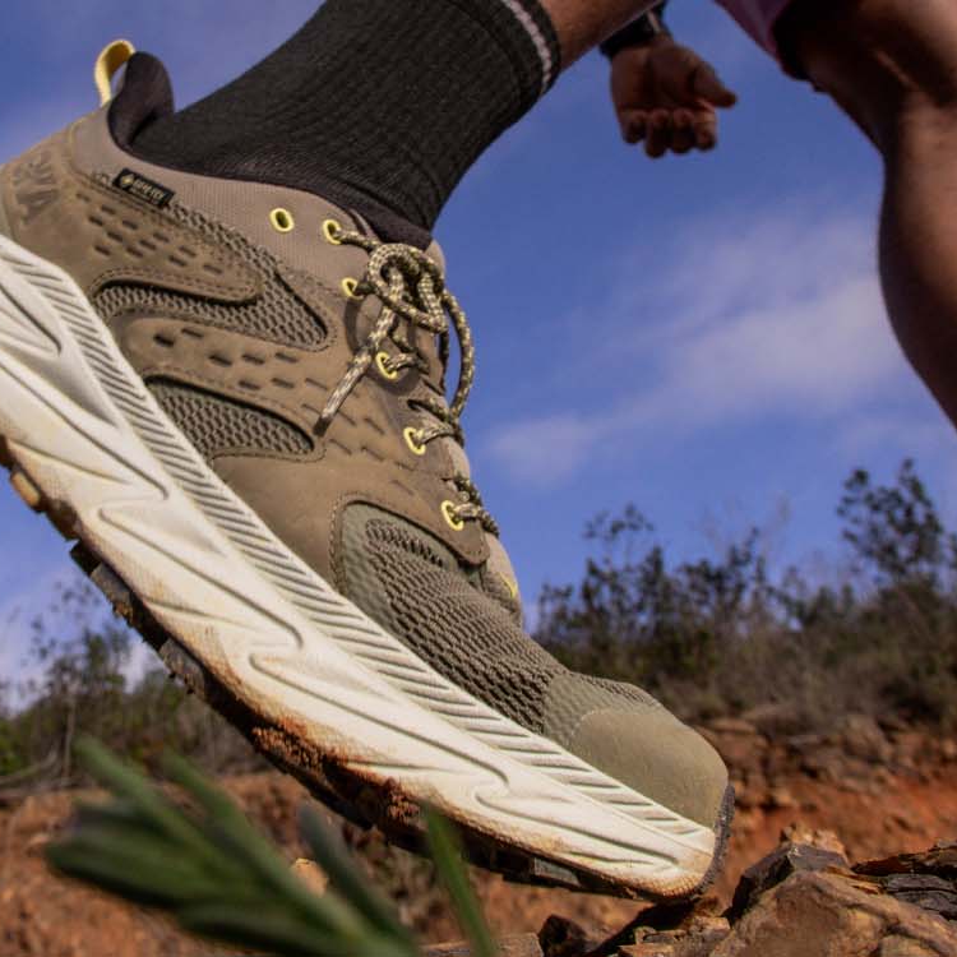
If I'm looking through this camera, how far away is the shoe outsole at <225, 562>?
87.6 cm
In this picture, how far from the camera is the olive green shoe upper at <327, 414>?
94.4 cm
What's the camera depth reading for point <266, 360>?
94.0 cm
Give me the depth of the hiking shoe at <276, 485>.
92.6 cm
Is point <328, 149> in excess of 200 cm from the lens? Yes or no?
no
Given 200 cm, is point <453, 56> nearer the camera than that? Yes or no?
yes
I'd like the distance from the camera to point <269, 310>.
94.5 cm
